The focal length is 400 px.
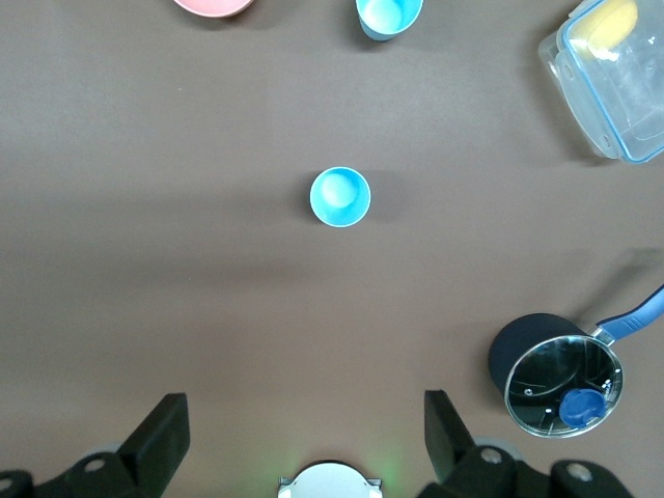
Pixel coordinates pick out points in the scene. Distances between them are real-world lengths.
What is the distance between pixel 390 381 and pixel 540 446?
0.980ft

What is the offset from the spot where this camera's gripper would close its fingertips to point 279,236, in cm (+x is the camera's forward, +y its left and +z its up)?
(44.1, 7.2, 8.2)

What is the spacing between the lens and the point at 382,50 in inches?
20.87

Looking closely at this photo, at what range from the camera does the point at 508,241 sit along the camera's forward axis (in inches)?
23.68

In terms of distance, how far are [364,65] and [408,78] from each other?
0.061 metres

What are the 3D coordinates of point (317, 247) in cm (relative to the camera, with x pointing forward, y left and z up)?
(60.8, 2.5, 0.5)

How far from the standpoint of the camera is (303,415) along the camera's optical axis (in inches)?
27.17

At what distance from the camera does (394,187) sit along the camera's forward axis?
1.910 ft

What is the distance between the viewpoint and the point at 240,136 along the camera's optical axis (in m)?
0.565

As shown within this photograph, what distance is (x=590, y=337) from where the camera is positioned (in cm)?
54.7

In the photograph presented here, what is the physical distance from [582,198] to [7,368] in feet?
3.137

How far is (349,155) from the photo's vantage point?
0.570 metres

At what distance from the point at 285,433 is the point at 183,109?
0.551 metres

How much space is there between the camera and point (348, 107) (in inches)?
21.72

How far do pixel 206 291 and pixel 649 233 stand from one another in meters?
0.677

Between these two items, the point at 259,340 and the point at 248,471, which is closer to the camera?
the point at 259,340

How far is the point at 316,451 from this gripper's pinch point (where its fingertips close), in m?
0.626

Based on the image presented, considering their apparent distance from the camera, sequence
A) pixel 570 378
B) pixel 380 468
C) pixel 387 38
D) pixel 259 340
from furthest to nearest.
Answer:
pixel 380 468
pixel 259 340
pixel 570 378
pixel 387 38

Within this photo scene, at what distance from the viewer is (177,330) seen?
648 mm

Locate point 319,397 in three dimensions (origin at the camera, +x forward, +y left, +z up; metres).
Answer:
(0.680, 0.026, -0.250)

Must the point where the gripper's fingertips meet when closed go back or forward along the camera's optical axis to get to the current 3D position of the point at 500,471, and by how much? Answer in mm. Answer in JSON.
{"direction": "back", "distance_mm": 66}

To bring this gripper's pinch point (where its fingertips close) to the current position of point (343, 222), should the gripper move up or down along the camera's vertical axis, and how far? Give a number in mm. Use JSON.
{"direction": "up", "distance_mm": 97}

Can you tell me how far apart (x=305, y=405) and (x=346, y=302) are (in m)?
0.202

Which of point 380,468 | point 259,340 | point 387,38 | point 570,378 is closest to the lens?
point 387,38

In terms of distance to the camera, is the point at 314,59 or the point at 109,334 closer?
the point at 314,59

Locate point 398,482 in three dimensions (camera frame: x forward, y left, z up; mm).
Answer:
(733, -118, -427)

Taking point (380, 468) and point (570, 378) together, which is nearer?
point (570, 378)
